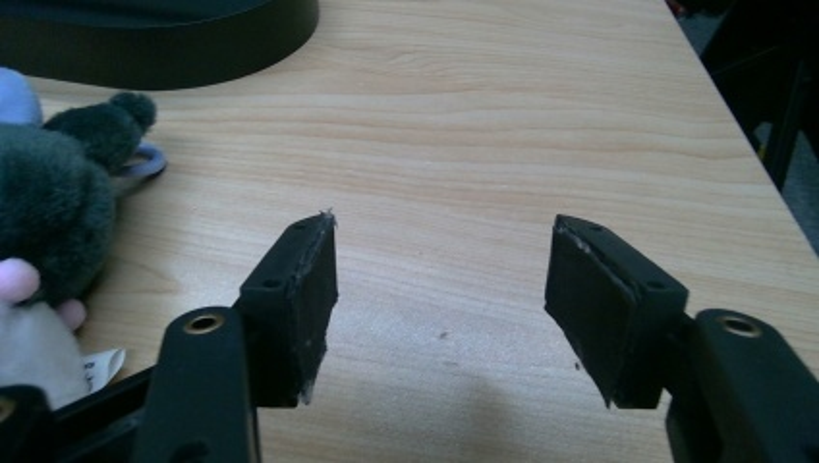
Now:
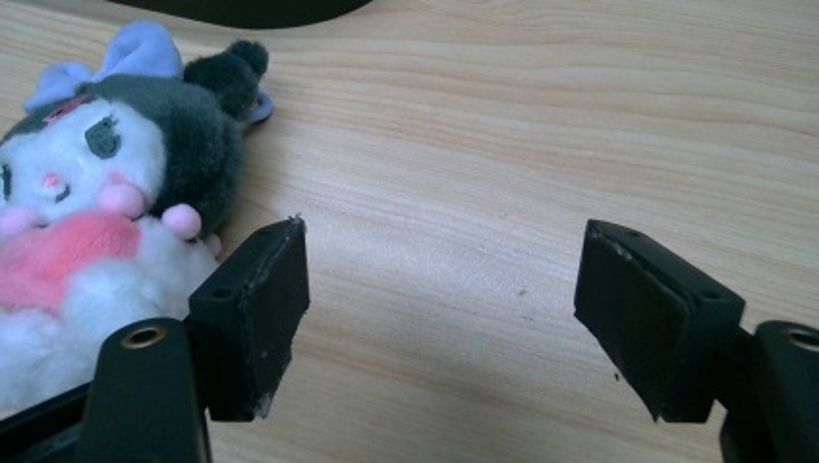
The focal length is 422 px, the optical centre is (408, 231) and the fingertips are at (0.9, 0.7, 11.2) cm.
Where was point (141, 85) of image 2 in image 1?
out of view
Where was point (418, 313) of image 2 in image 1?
[326, 370]
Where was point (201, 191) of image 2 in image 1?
[46, 244]
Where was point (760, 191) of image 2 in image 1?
[671, 211]
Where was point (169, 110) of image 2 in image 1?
[2, 152]
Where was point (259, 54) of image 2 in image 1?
[144, 105]
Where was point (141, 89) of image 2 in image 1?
out of view
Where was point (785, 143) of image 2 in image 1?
[685, 166]
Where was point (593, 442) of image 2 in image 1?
out of view
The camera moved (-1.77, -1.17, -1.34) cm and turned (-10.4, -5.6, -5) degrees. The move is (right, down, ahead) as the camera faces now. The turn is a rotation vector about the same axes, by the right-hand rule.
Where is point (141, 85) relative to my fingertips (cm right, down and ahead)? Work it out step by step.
In image 1: out of view, so can't triangulate
Depth ≈ 12.1 cm
Right of the camera = (x - centre x) × depth / focal length = (141 - 408) × 12.1 / 422 = -7.7 cm
Down from the camera = (y - centre y) × depth / focal length = (85 - 231) × 12.1 / 422 = -4.2 cm
From the fingertips = (right, down, depth) - fingertips = (-7.7, -4.2, 12.1) - (0.9, 0.7, 11.2) = (-8.6, -4.9, 0.9) cm
Between the fingers? no
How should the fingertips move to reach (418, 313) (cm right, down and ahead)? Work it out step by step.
In image 1: (326, 370)
Lens distortion: small
Without the rotation = (326, 370) rotated by (10.4, 5.6, 5) degrees = (363, 282)
Shift in x = 363 - 418 = -55 px
Pixels from centre = 363 - 408 = -45 px
Depth = (focal length × move right - pixels from centre × move ahead) / shift = (422 × (-1.77) - (-45) × (-1.34)) / (-55) = (-746.94 - 60.3) / (-55) = -807.24 / (-55) = 14.7 cm
Right of the camera = (x - centre x) × depth / focal length = (418 - 408) × 14.7 / 422 = 0.3 cm
Down from the camera = (y - centre y) × depth / focal length = (313 - 231) × 14.7 / 422 = 2.9 cm
From the fingertips = (right, down, depth) - fingertips = (0.3, 2.9, 14.7) - (0.9, 0.7, 11.2) = (-0.6, 2.2, 3.5) cm
Between the fingers? no
